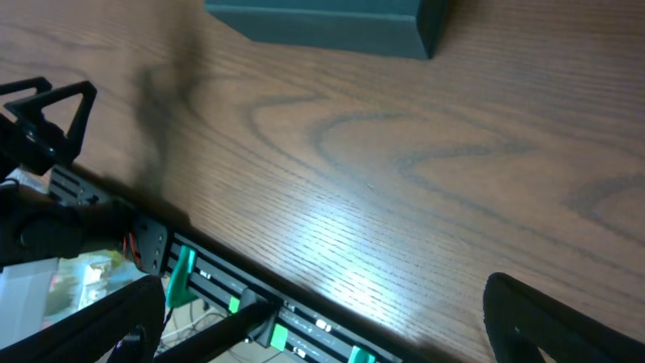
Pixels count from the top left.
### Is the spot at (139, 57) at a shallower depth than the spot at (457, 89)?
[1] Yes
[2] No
2

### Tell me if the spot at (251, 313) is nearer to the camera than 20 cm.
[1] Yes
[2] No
2

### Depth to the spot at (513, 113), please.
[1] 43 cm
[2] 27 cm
2

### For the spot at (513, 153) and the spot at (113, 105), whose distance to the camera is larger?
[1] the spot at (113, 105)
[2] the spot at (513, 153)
1

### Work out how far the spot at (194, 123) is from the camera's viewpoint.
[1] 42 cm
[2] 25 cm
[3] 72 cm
1

